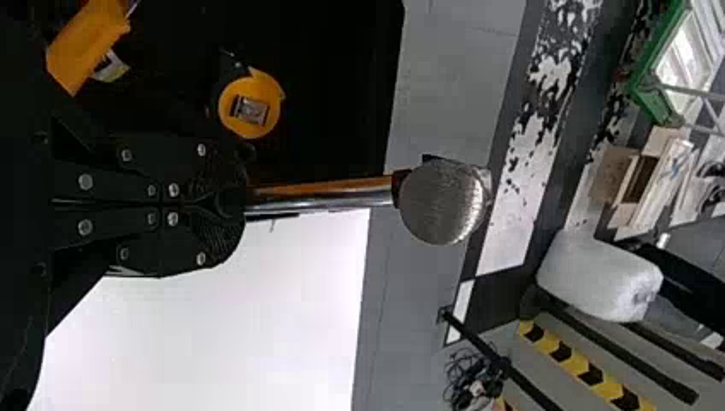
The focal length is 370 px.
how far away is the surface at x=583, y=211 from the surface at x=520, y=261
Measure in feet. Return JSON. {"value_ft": 1.9}
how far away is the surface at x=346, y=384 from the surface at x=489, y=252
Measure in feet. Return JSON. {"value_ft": 5.1}
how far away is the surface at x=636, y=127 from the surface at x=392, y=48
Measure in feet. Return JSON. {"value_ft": 8.8}
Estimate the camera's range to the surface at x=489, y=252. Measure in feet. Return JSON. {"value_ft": 6.6}
